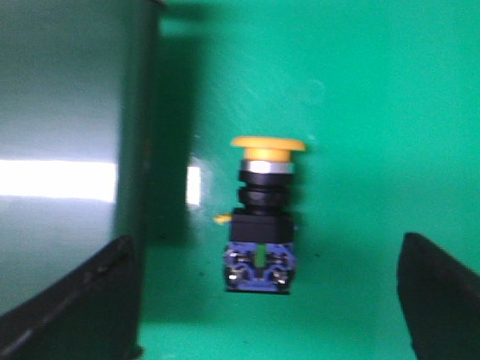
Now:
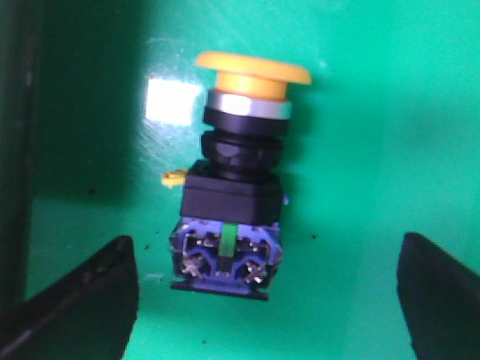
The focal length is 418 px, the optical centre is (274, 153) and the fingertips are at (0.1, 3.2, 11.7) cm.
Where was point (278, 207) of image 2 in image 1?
[291, 231]
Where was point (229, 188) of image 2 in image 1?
[258, 220]
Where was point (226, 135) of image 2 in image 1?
[255, 186]
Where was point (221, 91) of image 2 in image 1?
[249, 160]
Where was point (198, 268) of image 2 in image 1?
[241, 276]
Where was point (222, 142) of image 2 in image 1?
[252, 191]
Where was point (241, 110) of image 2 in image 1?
[263, 170]
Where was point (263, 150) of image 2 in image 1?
[278, 193]
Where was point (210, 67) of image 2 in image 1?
[241, 146]
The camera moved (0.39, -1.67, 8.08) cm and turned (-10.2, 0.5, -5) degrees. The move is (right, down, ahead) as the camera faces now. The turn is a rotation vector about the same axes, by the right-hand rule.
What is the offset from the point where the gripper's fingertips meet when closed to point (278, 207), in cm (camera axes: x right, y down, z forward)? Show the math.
Same point in image 1: (291, 231)
Lens distortion: small
With the camera's turn undone = (291, 231) rotated by (10.2, -0.5, 5) degrees = (284, 157)
Shift in y = 157 - 207 = -50 px
Pixels from centre = 157 - 153 = 4 px
Depth = (focal length · move down - pixels from centre · move ahead) / shift = (418 · (-1.67) - 4 · 8.08) / (-50) = (-698.06 - 32.32) / (-50) = -730.38 / (-50) = 14.6 cm
Right of the camera = (x - centre x) · depth / focal length = (278 - 274) · 14.6 / 418 = 0.1 cm
Down from the camera = (y - centre y) · depth / focal length = (207 - 153) · 14.6 / 418 = 1.9 cm
From the fingertips = (right, down, depth) - fingertips = (0.1, 1.9, 14.6) - (0.1, 3.2, 11.7) = (0.0, -1.3, 2.9) cm
Is that point where the fingertips would close? no
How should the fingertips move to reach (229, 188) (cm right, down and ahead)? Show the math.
Same point in image 1: (258, 220)
Lens distortion: small
With the camera's turn undone = (258, 220) rotated by (10.2, -0.5, 5) degrees = (252, 143)
Shift in y = 143 - 188 = -45 px
Pixels from centre = 143 - 153 = -10 px
Depth = (focal length · move down - pixels from centre · move ahead) / shift = (418 · (-1.67) - (-10) · 8.08) / (-45) = (-698.06 - (-80.8)) / (-45) = -617.26 / (-45) = 13.7 cm
Right of the camera = (x - centre x) · depth / focal length = (229 - 274) · 13.7 / 418 = -1.5 cm
Down from the camera = (y - centre y) · depth / focal length = (188 - 153) · 13.7 / 418 = 1.1 cm
From the fingertips = (right, down, depth) - fingertips = (-1.5, 1.1, 13.7) - (0.1, 3.2, 11.7) = (-1.6, -2.1, 2.0) cm
Is that point where the fingertips would close? no
